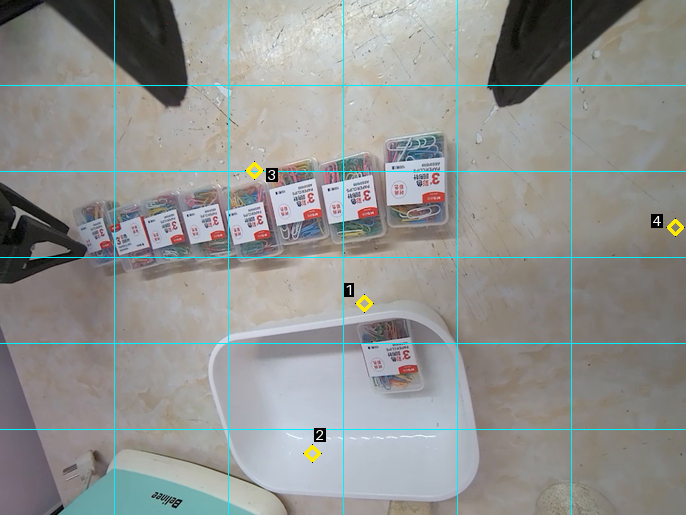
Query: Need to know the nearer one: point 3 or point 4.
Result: point 4
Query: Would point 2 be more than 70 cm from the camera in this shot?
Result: no
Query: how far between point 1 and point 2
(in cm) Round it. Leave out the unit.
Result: 17
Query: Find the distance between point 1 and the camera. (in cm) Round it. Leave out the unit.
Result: 33
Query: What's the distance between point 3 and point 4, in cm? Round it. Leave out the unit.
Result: 35
